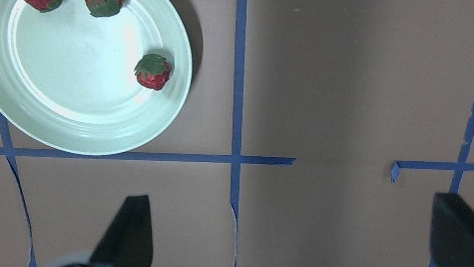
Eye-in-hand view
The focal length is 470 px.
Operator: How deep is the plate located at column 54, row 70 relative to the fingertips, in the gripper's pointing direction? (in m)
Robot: 0.28 metres.
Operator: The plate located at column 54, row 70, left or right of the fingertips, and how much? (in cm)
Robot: Left 21 centimetres.
